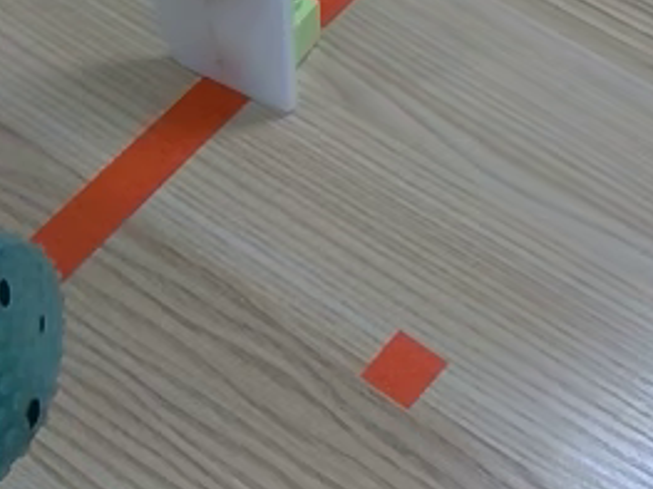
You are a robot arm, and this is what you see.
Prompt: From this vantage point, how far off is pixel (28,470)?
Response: 301 millimetres or so.

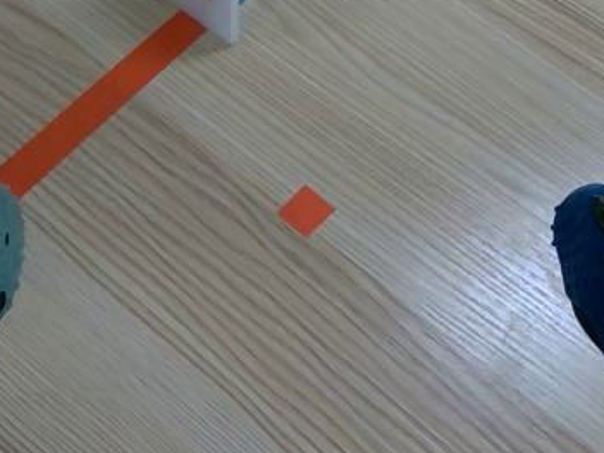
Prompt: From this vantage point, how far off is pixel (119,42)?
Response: 355 millimetres or so.

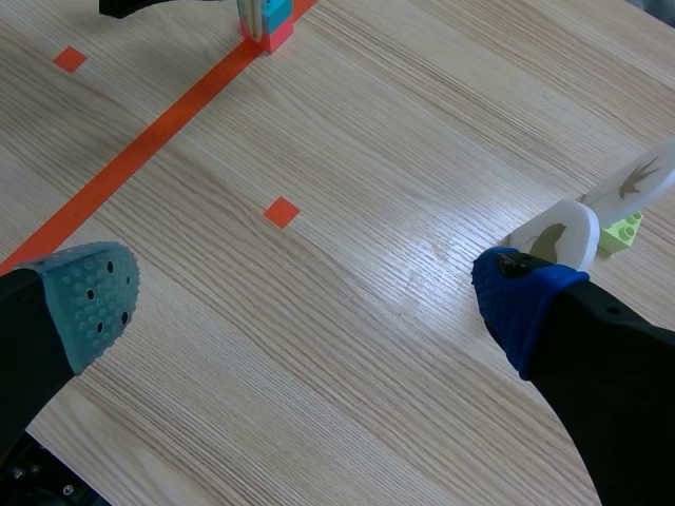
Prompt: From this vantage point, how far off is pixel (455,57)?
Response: 375 millimetres or so.

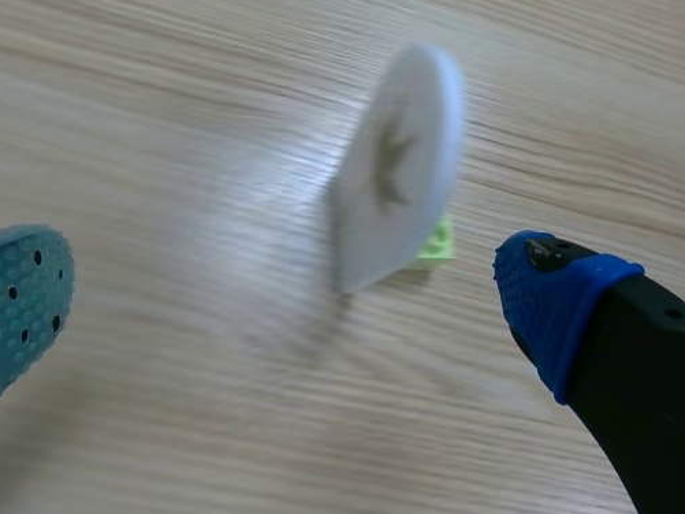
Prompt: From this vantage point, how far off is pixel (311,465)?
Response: 191 millimetres or so.

